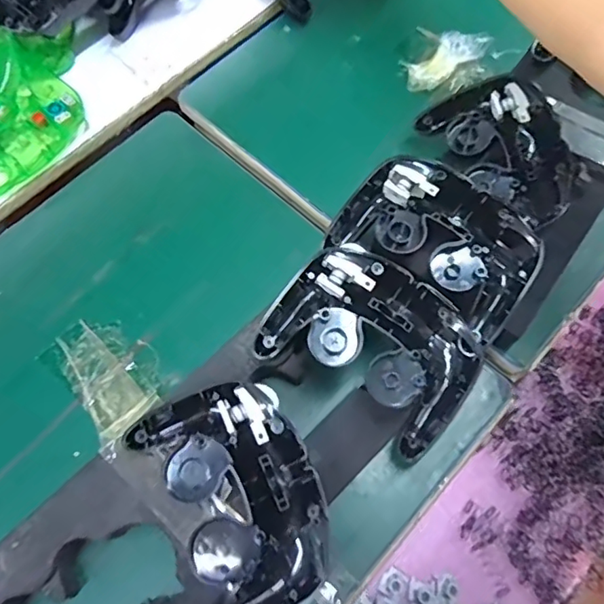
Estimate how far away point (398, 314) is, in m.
0.332
